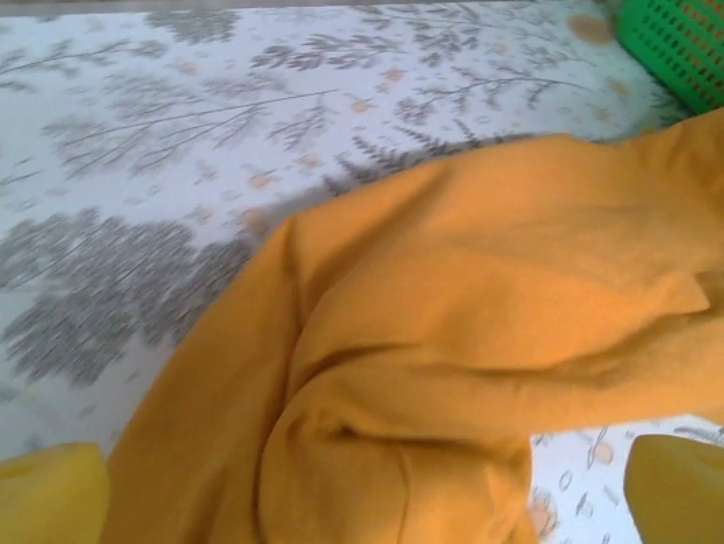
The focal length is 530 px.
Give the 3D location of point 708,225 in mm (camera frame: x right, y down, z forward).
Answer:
(192, -26, 294)

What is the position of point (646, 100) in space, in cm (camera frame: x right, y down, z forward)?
(21.4, -12.9, 39.8)

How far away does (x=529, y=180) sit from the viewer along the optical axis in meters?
0.272

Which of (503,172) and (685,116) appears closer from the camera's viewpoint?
(503,172)

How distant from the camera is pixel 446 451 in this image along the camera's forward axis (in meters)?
0.199

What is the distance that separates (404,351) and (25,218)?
0.191m

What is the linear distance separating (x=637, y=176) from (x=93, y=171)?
30.1cm

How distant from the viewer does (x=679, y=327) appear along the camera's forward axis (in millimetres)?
235

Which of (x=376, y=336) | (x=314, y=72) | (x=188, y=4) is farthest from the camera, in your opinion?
(x=188, y=4)

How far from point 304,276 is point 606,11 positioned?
0.390m

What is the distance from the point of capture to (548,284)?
0.745ft

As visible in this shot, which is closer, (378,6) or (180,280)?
(180,280)

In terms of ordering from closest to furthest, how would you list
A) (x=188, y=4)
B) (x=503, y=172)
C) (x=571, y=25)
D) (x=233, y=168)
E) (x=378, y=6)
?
(x=503, y=172)
(x=233, y=168)
(x=188, y=4)
(x=378, y=6)
(x=571, y=25)

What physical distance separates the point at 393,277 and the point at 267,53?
0.202 metres

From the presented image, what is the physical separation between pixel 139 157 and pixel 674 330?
0.275 meters

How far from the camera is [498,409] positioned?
0.205 meters

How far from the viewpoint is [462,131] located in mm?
340

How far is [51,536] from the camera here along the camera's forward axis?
0.079 meters

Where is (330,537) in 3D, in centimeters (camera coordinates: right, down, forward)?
(-1.0, 8.6, 17.2)

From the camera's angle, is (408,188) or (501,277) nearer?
(501,277)

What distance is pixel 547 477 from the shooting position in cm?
23.8

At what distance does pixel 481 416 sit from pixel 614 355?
0.068 metres

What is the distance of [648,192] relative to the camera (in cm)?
30.2
